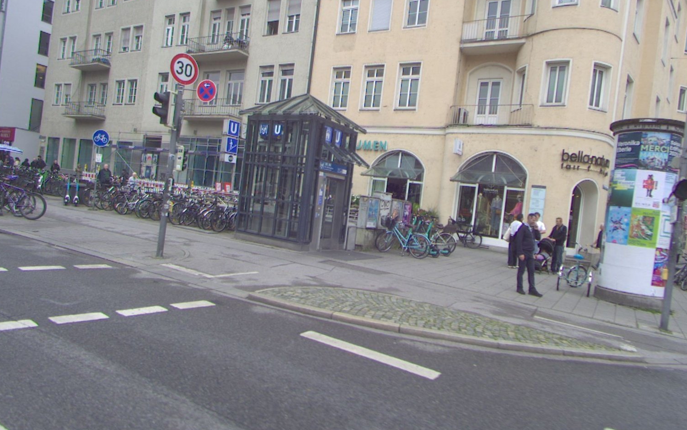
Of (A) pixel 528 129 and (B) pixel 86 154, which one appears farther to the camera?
(B) pixel 86 154

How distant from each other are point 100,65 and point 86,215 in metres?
25.7

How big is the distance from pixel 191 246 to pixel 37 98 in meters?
49.3

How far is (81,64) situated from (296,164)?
3224 centimetres

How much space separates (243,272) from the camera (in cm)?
827

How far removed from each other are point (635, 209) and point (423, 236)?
17.4ft

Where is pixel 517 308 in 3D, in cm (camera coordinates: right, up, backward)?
(311, -161, -805)

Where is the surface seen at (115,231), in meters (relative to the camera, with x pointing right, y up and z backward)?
(-5.78, -0.41, -11.52)

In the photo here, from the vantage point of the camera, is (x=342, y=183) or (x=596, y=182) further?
(x=596, y=182)

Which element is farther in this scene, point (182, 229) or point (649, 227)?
point (182, 229)

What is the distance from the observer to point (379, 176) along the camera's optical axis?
2285 cm

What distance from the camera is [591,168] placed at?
17496mm

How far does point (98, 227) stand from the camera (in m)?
11.9

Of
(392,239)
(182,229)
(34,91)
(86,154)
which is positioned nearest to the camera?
(182,229)

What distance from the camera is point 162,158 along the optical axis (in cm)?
3141

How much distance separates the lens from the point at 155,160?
31.9 meters

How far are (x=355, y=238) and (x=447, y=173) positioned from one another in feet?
25.7

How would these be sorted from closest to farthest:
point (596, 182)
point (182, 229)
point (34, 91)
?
point (182, 229) → point (596, 182) → point (34, 91)

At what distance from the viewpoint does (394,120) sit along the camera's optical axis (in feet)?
72.3

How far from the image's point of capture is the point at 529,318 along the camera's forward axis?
7.51 m

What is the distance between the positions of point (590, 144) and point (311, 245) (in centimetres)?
1225

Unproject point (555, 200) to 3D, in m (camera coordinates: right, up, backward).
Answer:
(8.34, 0.54, -17.59)

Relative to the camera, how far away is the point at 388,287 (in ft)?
27.7
